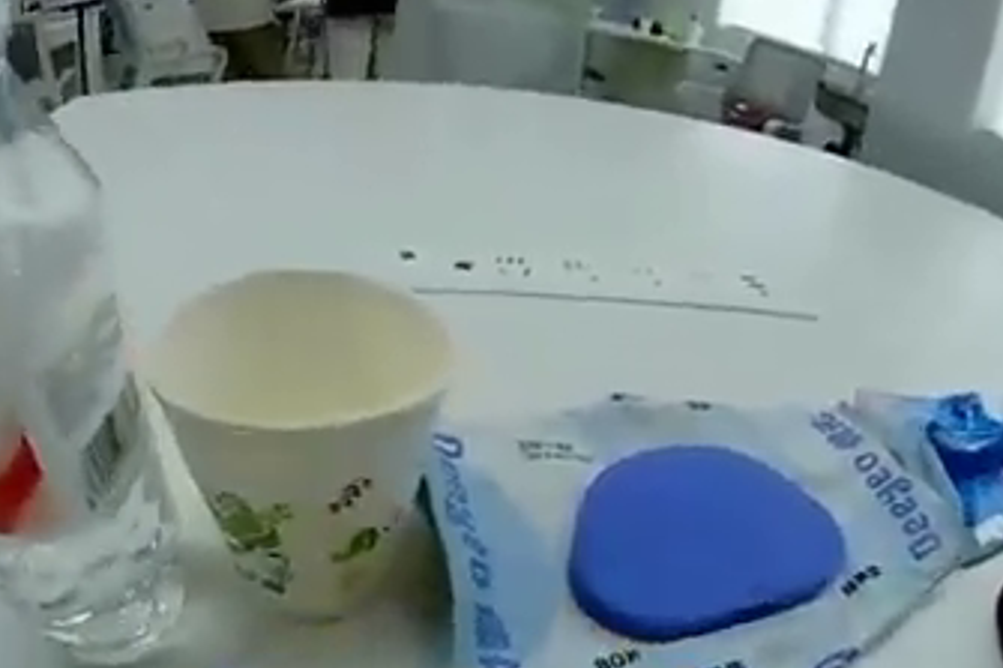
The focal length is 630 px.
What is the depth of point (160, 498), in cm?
14.9
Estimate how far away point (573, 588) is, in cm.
18.5
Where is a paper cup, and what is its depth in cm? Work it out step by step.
Location: (306, 342)
Opposite edges: (240, 573), (325, 273)
Apparent size = √((325 − 240)² + (573 − 273)²) = 312 px
Actual size ≈ 8.5 cm
Distance from the camera = focal length × actual size ÷ apparent size = 630 × 8.5 ÷ 312 = 17.2 cm
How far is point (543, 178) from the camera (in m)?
0.496
